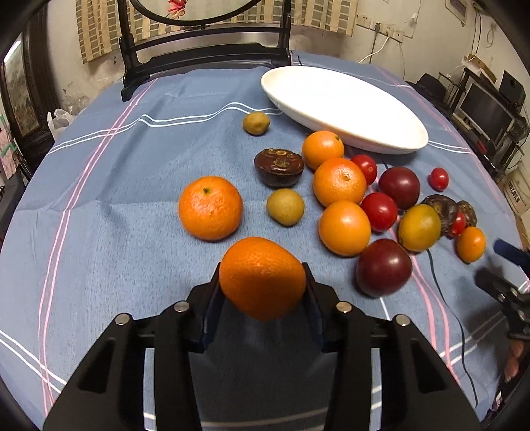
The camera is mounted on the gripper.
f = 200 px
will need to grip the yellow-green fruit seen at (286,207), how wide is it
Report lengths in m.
0.027 m.
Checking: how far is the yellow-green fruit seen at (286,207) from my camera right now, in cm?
13.5 cm.
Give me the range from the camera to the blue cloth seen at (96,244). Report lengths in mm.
124 mm.
